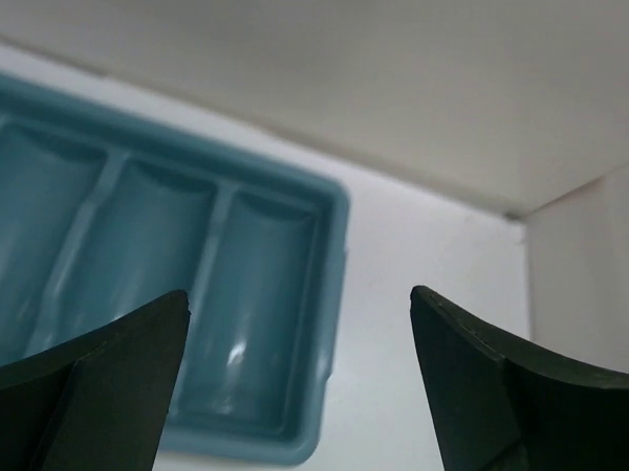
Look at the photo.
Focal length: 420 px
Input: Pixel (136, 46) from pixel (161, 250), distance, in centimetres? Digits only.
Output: 24.3
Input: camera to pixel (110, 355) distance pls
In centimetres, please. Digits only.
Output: 9.2
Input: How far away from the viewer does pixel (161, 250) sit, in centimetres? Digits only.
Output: 45.7
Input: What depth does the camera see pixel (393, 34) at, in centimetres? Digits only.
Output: 42.0
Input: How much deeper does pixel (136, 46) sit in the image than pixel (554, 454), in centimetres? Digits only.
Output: 42.2
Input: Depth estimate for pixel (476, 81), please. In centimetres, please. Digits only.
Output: 45.7
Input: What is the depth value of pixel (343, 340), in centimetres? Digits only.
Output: 50.6
